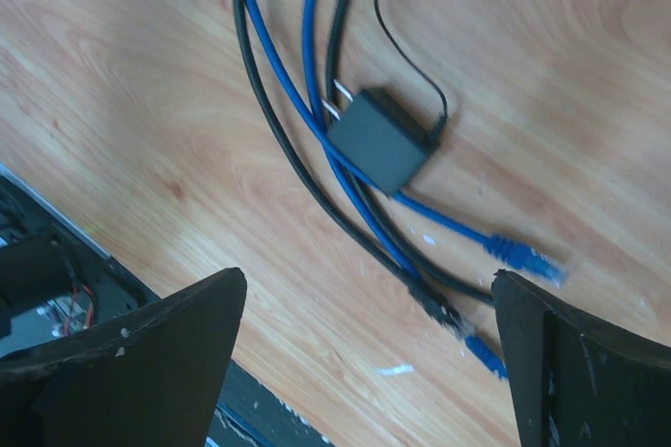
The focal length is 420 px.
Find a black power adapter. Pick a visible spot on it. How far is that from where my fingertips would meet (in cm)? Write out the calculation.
Where the fingertips would meet: pixel (363, 279), depth ≈ 14.9 cm
Black power adapter: pixel (377, 132), depth ≈ 20.7 cm
Ahead = object depth - fingertip depth = 20.7 - 14.9 = 5.8 cm
Right of the fingertips ≈ 0.4 cm
Down from the fingertips ≈ -6.6 cm
Total distance = sqrt(ahead^2 + right^2 + down^2) = sqrt(5.8^2 + 0.4^2 + (-6.6)^2) = 8.8 cm
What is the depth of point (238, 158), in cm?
27.9
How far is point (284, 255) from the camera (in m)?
0.29
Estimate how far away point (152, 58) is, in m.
0.28
